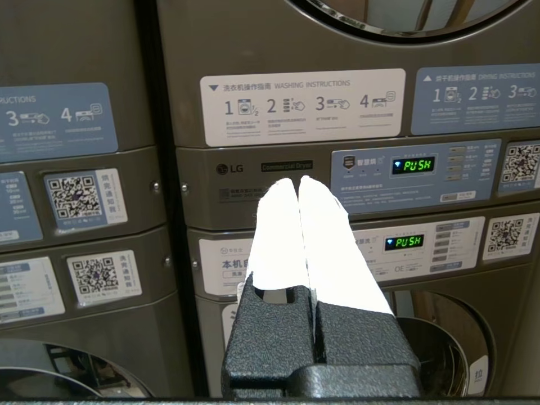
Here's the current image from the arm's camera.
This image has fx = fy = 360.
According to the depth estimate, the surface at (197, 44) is 47cm from the camera.
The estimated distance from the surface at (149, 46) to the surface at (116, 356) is 52cm.
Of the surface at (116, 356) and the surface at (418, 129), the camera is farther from the surface at (116, 356).
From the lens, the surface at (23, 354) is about 60cm away.
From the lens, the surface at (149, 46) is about 51cm away.
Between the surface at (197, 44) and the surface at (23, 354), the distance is 57cm.
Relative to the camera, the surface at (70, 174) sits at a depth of 51cm.
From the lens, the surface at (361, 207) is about 58cm away.
